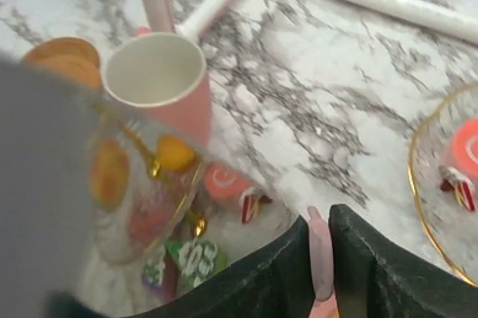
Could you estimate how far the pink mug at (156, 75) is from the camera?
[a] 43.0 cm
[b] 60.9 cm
a
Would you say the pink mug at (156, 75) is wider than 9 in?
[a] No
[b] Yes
a
